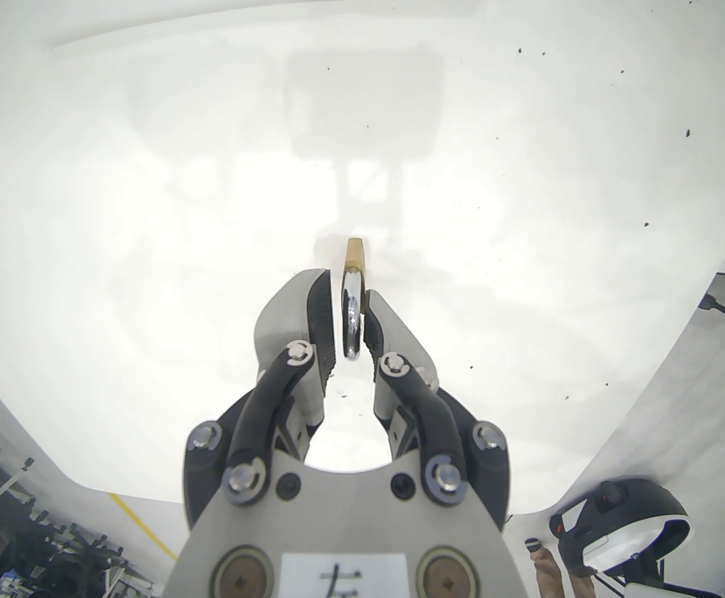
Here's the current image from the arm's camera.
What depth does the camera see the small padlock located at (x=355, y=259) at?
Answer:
127 mm.
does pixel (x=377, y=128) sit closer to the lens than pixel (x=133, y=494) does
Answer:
Yes.
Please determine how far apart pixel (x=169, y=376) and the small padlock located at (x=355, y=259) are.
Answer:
180 mm.
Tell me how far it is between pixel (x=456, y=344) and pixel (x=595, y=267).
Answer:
95 mm.
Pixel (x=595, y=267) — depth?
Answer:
156 mm.
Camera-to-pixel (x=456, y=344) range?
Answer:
185 mm.
